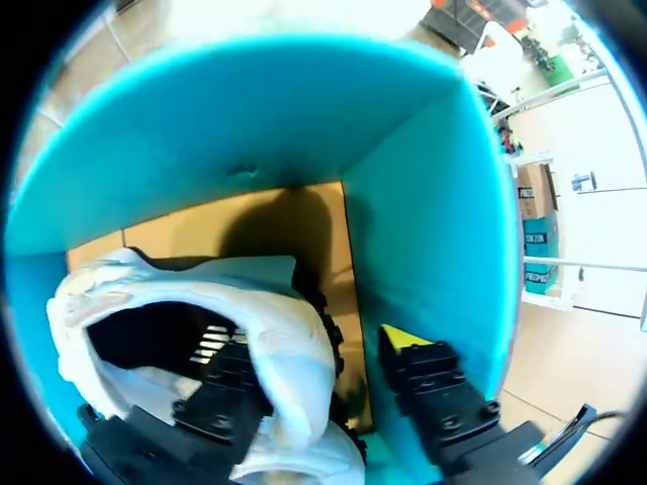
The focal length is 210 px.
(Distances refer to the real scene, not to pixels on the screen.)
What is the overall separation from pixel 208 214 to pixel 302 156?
0.096 m

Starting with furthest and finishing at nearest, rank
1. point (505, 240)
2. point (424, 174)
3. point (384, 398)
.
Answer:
point (384, 398) > point (424, 174) > point (505, 240)

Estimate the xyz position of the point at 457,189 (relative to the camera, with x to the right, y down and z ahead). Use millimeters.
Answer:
(39, -19, 60)

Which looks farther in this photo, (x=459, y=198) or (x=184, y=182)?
(x=184, y=182)

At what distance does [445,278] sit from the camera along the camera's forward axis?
0.242 feet

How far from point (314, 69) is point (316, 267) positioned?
0.471 feet

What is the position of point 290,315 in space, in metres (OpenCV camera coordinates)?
(-0.020, 0.028, 0.085)

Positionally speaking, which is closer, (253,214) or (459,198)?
(459,198)

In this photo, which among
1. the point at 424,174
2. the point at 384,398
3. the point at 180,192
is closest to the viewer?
the point at 424,174

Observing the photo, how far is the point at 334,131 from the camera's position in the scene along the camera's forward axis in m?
0.081

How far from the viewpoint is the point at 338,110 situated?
2.50 inches

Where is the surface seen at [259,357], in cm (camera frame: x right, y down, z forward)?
(-3.0, 4.1, 6.9)

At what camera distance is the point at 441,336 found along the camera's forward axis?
0.079 meters

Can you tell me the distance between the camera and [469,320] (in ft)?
0.206

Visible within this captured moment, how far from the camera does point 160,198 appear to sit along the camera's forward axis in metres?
0.098

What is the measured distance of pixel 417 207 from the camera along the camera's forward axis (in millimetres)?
84

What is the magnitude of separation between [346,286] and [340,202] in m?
0.070

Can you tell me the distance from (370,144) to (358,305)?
5.14 inches

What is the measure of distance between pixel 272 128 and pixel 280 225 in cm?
9.8

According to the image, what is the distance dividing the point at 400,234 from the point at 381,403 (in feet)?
0.527

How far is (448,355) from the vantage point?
70 millimetres

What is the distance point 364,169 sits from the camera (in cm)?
12.3

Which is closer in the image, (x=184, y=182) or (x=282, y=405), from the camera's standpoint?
(x=282, y=405)
